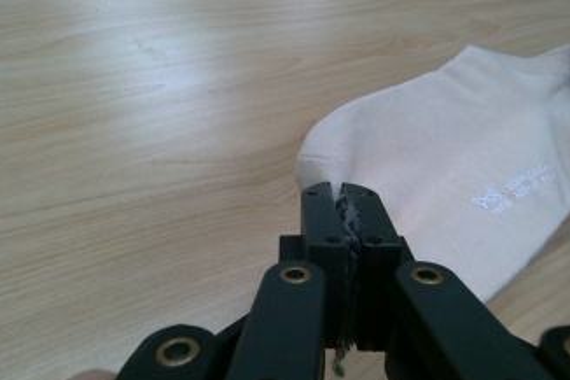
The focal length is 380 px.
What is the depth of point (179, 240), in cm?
16.8
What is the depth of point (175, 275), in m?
0.16
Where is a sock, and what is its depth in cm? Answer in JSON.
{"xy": [478, 144], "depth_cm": 14.5}
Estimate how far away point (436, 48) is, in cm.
31.6
